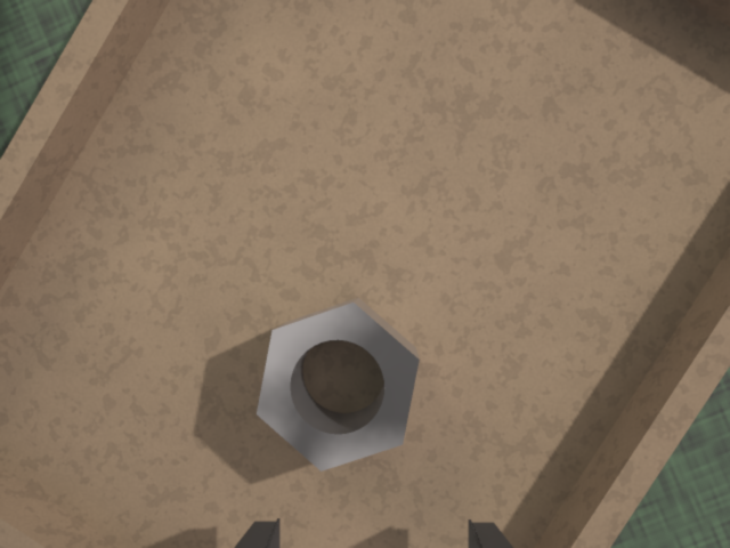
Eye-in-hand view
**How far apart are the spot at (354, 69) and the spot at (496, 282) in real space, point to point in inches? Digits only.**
2.4

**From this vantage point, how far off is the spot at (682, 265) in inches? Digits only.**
5.2

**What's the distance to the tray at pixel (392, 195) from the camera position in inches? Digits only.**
5.3

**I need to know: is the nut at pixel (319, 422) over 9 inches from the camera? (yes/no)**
No.

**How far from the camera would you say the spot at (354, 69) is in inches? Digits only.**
5.3

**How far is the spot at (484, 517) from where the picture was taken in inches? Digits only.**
5.3

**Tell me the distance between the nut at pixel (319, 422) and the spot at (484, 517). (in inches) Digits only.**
1.9

